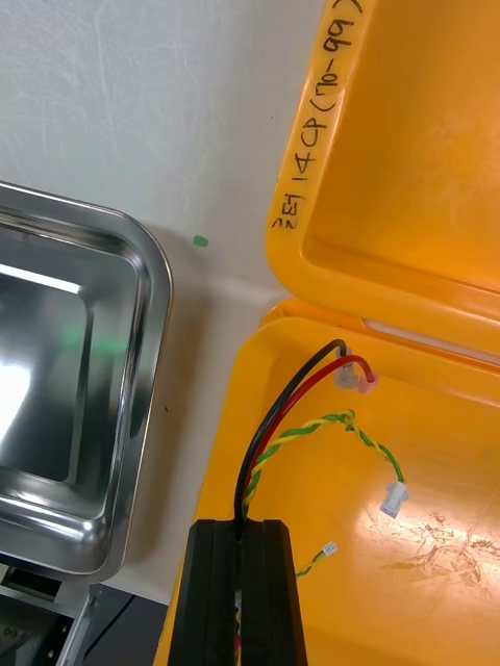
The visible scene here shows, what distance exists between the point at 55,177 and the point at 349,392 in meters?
0.211

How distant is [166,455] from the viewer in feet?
0.922

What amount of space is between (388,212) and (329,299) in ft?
0.262

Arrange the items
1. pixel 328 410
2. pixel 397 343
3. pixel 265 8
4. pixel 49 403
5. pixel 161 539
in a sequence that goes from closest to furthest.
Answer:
pixel 397 343, pixel 265 8, pixel 328 410, pixel 49 403, pixel 161 539

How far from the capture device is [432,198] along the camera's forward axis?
208mm

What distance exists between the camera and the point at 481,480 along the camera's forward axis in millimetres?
251

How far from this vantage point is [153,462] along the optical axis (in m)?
0.284

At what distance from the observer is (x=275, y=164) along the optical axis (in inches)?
8.51

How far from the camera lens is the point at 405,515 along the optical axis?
26.6 cm

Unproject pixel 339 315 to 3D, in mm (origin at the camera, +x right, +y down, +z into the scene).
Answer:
(41, -7, 174)

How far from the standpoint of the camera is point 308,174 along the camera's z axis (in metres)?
0.151

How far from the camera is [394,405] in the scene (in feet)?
0.801

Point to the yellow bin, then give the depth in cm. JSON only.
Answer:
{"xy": [313, 157], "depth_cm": 15.0}

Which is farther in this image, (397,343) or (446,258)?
(446,258)

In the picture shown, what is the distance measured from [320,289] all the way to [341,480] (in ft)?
0.504

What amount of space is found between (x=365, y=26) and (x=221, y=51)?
9.3 cm

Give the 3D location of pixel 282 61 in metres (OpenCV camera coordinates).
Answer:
(0.021, -0.134, 0.201)

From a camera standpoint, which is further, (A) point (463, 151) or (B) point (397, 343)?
(A) point (463, 151)
